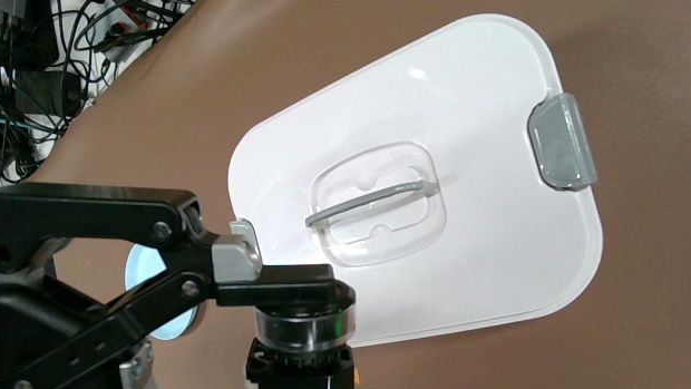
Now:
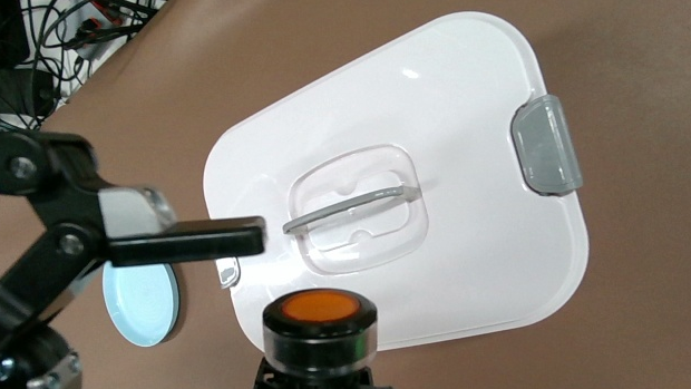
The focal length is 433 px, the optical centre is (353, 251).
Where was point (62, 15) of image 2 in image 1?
[92, 19]
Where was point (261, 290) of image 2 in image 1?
hidden
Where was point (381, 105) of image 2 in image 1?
[402, 103]
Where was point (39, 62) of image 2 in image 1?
[68, 65]
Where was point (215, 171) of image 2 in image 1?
[240, 167]
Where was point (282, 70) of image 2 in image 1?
[303, 72]
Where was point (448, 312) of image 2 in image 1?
[465, 304]
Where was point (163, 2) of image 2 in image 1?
[188, 7]
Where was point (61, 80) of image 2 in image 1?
[89, 82]
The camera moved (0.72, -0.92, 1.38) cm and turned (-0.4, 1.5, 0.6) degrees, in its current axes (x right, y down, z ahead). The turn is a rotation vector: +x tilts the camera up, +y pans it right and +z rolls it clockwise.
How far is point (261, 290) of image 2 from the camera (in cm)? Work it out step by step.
Match in image 1: hidden, so can't triangulate
Depth by eye ≈ 42.4 cm
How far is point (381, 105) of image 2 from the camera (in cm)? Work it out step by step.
Match in image 1: (402, 103)
Lens distortion: small
With the camera's turn undone = (402, 103) rotated by (0.4, -1.5, -0.6) degrees = (389, 100)
Disparity in x = 389 - 381 = 8 px, too small to triangulate
Depth by eye ≈ 34.7 cm
